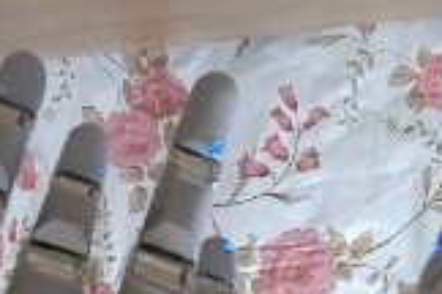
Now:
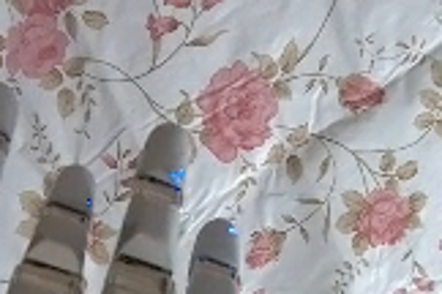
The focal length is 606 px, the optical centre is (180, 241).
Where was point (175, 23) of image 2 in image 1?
[266, 171]
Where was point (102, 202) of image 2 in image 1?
out of view
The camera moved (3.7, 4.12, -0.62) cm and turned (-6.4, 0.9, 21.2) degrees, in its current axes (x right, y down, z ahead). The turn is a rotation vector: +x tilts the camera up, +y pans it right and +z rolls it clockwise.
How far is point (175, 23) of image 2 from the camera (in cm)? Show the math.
Match in image 1: (266, 171)
Lens distortion: small, but non-square pixels can throw off triangulation
Depth ≈ 56.0 cm
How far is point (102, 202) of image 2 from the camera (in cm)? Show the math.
Match in image 1: out of view, so can't triangulate
Depth ≈ 59.7 cm
